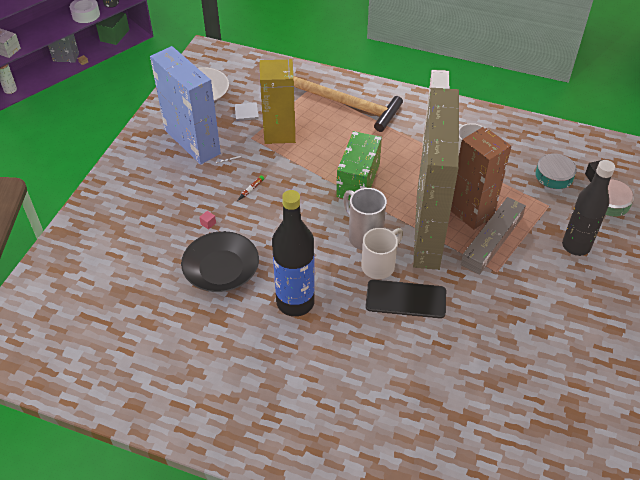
Between the hammer at (354, 102) and the bottle at (293, 260), the greater distance from the camera belongs to the hammer.
In this image, the depth of the box at (479, 176) is roughly 160 cm.
Taking depth into account, the hammer at (354, 102) and the spot at pixel (535, 145) are 44 cm apart.
Judging by eye, the mug at (364, 221) is 160 cm from the camera.
The distance between the lens and the spot at pixel (450, 300) is 159 cm.
The spot at pixel (358, 136) appears at a camera distance of 177 cm.
